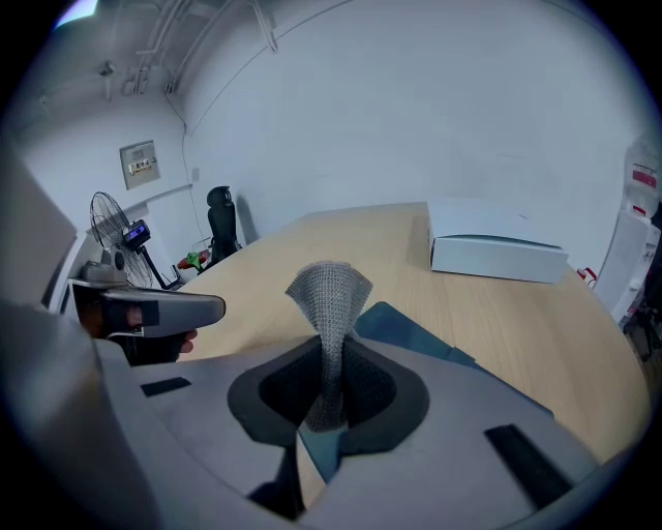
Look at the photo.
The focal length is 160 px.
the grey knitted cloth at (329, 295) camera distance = 10cm
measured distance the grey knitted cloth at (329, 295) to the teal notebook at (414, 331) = 10cm
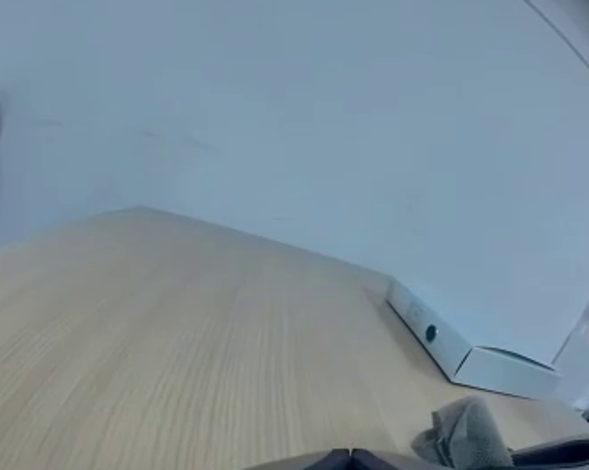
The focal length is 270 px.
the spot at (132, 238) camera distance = 51cm
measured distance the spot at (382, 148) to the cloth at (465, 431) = 89cm
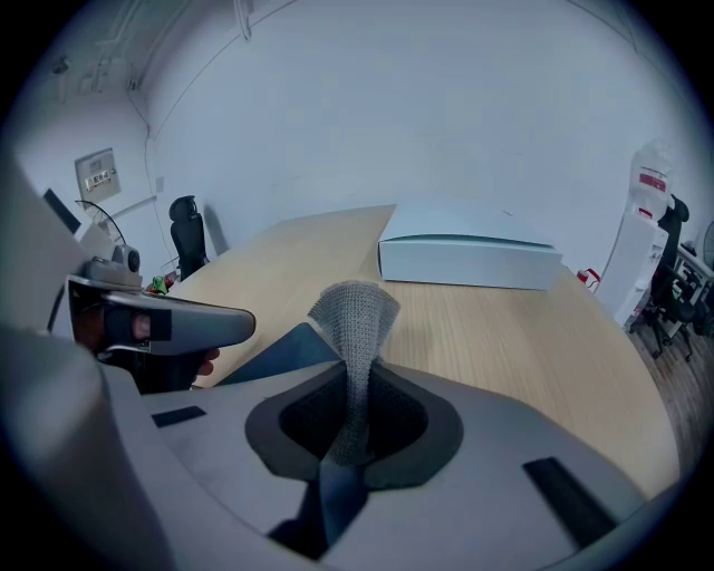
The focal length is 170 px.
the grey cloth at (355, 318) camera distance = 10cm
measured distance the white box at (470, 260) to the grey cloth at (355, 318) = 16cm
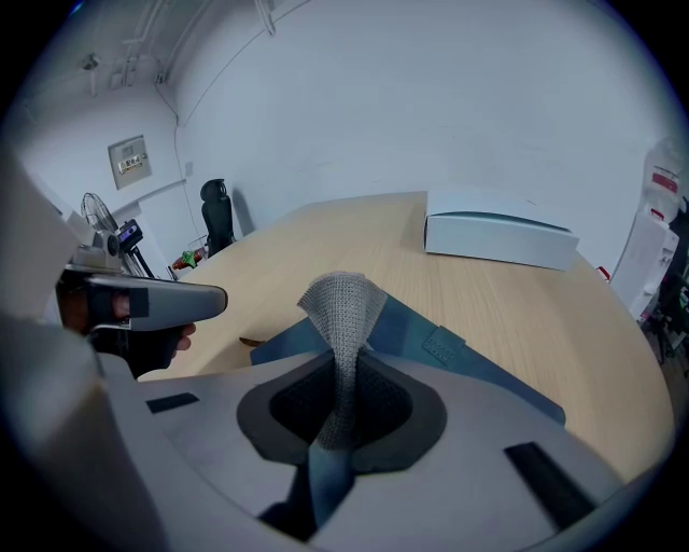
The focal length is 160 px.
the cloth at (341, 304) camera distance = 10cm
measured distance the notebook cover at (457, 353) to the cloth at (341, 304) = 9cm
